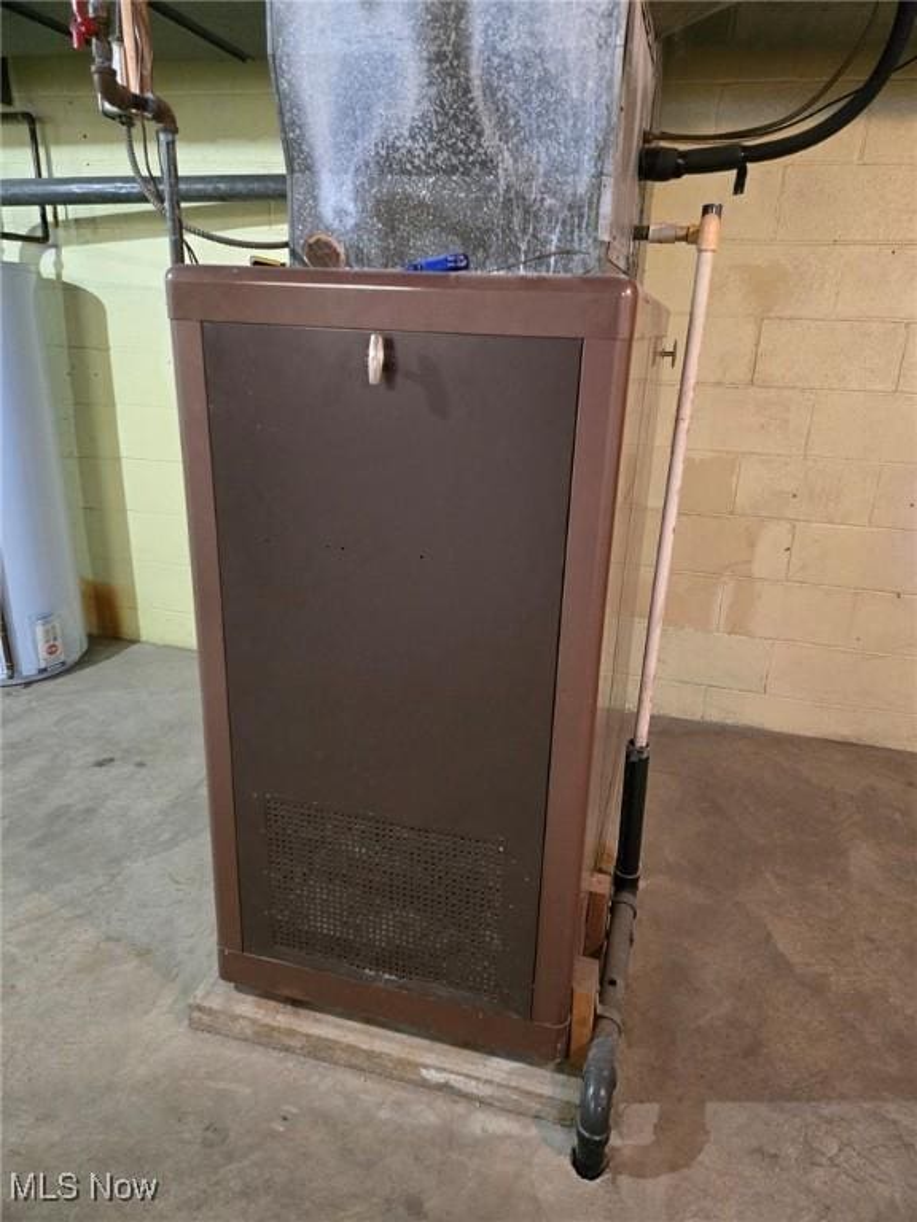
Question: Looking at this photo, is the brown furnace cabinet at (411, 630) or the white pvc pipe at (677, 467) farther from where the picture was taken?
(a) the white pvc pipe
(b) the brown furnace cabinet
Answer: a

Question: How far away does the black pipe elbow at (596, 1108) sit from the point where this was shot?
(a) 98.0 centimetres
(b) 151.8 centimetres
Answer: b

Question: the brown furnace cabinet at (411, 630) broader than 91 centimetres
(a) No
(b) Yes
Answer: a

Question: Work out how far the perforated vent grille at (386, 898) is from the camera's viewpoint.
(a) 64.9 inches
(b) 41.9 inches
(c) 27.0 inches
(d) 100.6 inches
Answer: a

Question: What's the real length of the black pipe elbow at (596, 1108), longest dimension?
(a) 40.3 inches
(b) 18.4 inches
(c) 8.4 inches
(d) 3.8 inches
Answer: c

